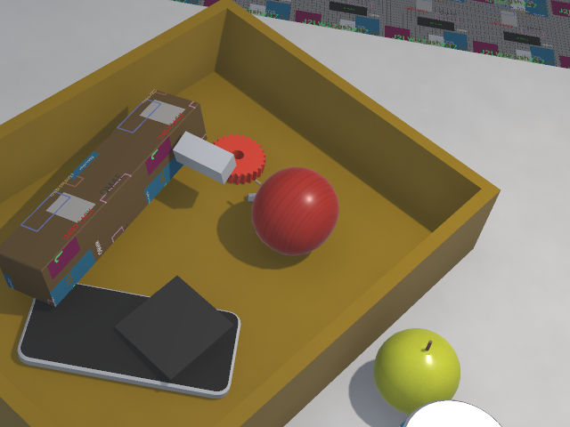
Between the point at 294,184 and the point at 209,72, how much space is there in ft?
0.696

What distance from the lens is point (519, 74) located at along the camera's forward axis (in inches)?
42.56

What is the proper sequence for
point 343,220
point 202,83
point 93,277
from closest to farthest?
point 93,277 < point 343,220 < point 202,83

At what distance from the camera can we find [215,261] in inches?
34.00

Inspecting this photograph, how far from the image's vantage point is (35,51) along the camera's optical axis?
3.249 ft

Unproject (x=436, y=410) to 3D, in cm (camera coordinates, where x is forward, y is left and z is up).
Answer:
(67.4, -9.4, -12.2)

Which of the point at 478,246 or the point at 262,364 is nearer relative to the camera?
the point at 262,364

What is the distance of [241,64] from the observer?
3.224 feet

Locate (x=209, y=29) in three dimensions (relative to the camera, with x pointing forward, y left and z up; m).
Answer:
(0.955, 0.066, 0.161)

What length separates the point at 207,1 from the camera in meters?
2.249

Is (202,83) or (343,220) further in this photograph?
(202,83)

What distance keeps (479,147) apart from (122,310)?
38.1cm

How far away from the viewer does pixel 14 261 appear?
30.63 inches

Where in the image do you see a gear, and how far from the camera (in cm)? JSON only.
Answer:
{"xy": [244, 157], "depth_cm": 92.7}

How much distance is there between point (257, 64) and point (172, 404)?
33.5 cm

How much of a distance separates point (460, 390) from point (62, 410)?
0.968ft

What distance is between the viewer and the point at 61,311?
0.800 meters

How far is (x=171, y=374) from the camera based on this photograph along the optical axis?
2.531 ft

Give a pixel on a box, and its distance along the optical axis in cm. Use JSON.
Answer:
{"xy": [99, 199], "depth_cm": 81.2}
